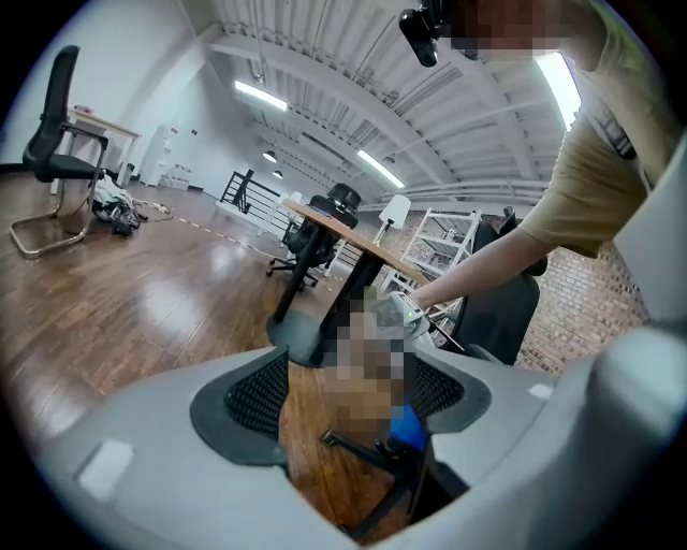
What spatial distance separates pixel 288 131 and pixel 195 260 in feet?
16.868

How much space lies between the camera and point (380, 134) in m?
2.640

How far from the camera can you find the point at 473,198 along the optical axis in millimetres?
2444

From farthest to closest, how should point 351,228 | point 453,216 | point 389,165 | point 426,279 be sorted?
point 389,165 → point 453,216 → point 351,228 → point 426,279

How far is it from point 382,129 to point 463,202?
2025 millimetres

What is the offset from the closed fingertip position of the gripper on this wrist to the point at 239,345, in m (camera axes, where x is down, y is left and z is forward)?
(0.330, 0.542, 0.576)

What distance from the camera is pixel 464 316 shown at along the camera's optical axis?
40.7 centimetres

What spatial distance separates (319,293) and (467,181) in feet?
11.033

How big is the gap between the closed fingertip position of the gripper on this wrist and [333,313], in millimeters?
1112

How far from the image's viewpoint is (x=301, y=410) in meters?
0.546

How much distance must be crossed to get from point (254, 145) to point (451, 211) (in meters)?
5.970

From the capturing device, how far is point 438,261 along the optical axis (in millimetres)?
2708

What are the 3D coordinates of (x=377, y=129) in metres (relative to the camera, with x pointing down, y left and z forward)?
(-2.718, -0.611, 2.520)

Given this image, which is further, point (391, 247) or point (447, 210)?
point (391, 247)

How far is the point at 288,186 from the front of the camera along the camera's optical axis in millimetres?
4823

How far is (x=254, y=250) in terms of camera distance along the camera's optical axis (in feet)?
6.595

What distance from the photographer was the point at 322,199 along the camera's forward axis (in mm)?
1375

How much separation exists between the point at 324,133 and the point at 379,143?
1.411m

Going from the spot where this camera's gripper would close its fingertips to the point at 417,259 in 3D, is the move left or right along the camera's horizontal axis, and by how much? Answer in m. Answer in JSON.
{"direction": "right", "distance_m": 1.095}

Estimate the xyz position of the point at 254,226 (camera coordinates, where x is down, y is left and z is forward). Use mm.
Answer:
(-1028, 2148, 3464)

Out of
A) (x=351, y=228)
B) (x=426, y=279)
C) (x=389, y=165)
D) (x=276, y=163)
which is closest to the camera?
(x=426, y=279)

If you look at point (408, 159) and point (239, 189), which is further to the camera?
point (239, 189)

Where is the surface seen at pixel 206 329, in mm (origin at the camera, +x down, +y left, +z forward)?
(300, 696, 633)

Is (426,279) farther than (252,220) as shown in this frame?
No

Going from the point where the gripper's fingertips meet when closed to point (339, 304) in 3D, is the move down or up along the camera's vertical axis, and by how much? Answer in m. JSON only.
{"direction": "down", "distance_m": 0.197}

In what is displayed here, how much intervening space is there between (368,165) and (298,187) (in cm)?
241.3

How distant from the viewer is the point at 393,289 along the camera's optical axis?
3.307 meters
